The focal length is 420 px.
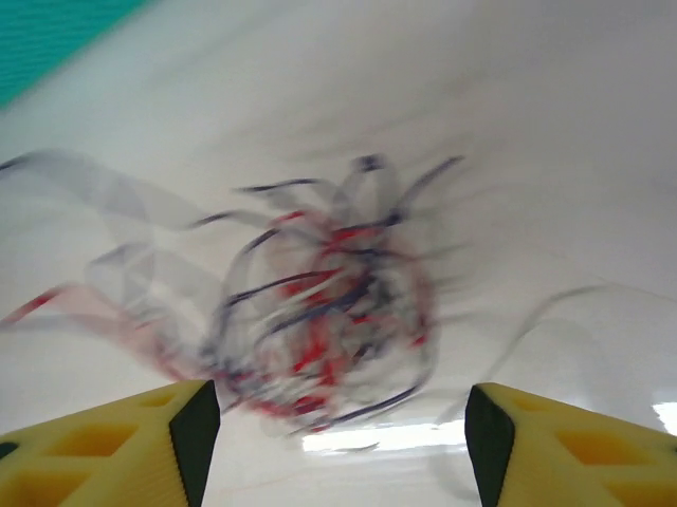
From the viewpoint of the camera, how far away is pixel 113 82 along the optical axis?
0.756 feet

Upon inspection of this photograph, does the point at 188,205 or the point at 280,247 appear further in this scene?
the point at 188,205

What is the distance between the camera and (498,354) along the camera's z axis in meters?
0.160

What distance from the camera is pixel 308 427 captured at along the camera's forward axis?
19.9 centimetres

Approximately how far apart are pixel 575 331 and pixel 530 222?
0.139ft

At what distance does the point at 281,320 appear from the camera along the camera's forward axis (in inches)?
7.84

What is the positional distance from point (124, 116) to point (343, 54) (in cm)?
13.3

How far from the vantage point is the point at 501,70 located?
0.495ft

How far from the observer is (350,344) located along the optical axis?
185mm

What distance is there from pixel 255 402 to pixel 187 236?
0.306 feet

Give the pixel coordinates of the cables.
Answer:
(328, 306)

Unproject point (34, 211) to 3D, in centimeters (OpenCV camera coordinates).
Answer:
(-19.8, -2.7, 27.0)

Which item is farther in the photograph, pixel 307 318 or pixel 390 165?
pixel 307 318

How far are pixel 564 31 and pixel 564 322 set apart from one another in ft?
0.336

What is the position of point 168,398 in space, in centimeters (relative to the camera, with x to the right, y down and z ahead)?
(-3.3, 2.8, 8.0)

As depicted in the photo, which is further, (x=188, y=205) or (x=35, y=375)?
(x=35, y=375)

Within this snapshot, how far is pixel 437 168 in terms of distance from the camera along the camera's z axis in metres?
0.163

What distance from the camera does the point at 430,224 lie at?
0.546 feet
